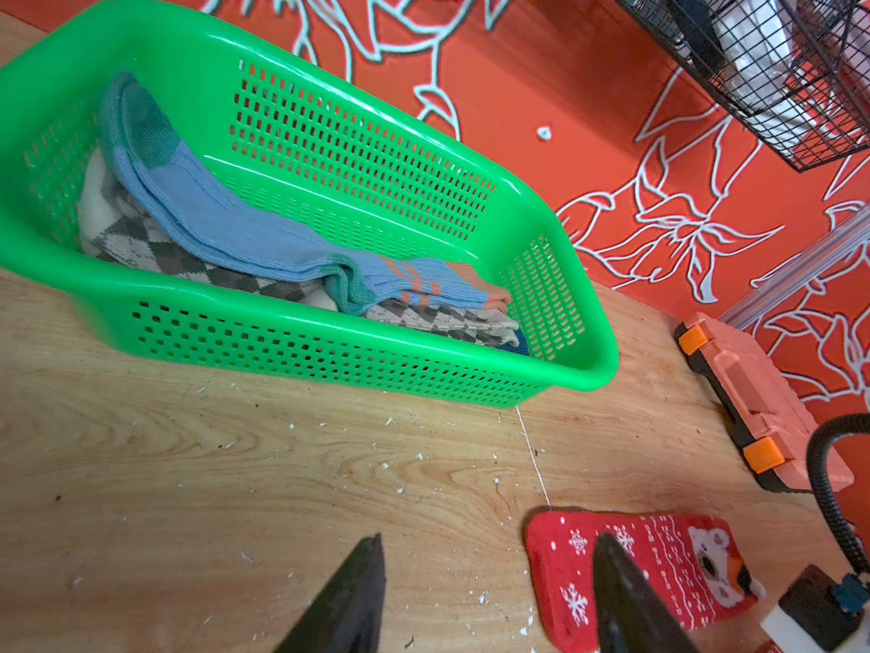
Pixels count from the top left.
Q1. Of the gripper's left or right sides in the wrist camera view, which one has the red snowflake sock near 686,555?
A1. right

Q2. Suppose the image is cut down the middle and the two halves trade places. Would the red snowflake sock near 686,555 then sit in the left-hand half?
A2. yes

